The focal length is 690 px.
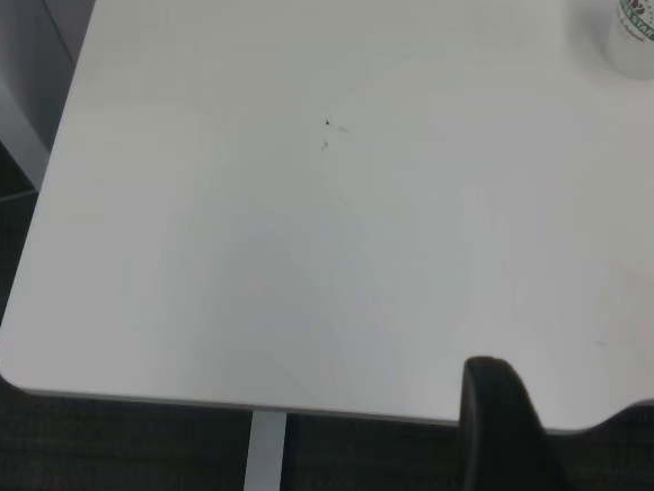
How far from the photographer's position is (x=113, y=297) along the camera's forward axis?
0.495 metres

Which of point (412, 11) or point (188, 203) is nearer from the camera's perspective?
point (188, 203)

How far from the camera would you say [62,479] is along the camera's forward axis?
119.2 centimetres

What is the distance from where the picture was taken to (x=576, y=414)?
46.1 centimetres

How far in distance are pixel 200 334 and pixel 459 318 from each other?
18.3 centimetres

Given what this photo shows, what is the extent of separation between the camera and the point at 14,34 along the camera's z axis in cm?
58.9

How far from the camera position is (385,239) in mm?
516

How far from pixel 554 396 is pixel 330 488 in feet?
2.626

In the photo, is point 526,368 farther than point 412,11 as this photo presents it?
No

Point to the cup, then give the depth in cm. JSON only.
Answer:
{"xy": [643, 22], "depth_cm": 55.2}

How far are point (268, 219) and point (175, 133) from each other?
109 mm

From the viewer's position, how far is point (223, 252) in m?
0.511

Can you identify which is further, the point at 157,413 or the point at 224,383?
the point at 157,413

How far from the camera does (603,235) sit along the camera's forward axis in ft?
1.701

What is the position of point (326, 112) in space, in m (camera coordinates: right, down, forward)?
(0.000, -0.109, 0.564)

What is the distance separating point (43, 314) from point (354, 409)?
0.228m

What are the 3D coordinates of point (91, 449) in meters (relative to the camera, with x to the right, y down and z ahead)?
(-0.410, 0.357, 1.213)

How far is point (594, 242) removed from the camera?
51.6 cm
